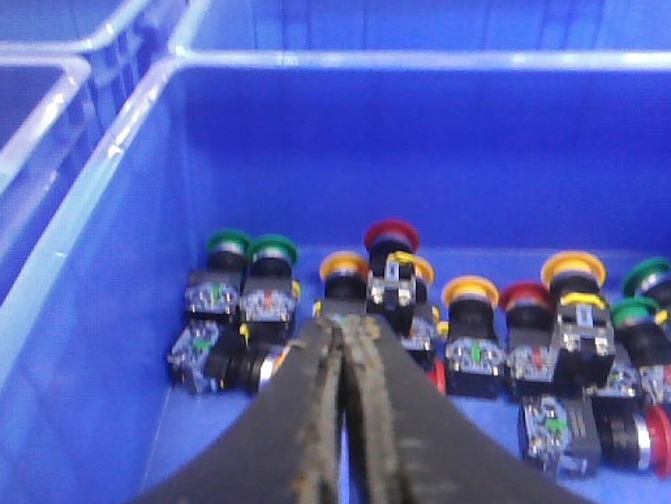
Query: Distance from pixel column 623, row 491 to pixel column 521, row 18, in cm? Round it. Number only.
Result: 50
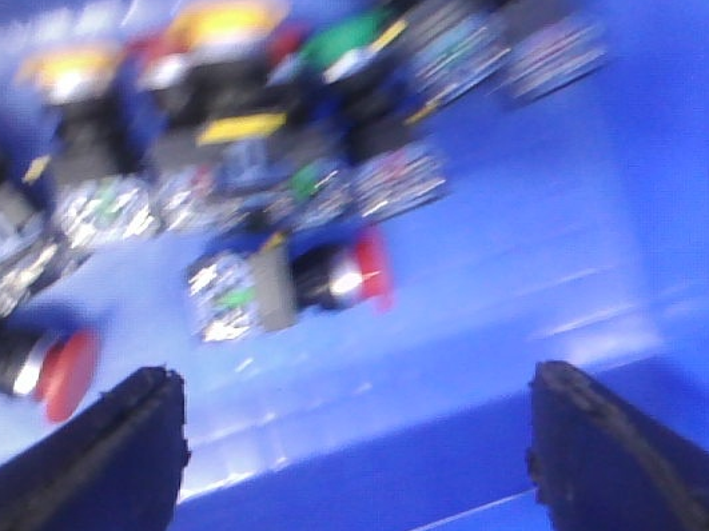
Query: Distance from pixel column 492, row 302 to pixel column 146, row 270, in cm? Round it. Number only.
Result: 15
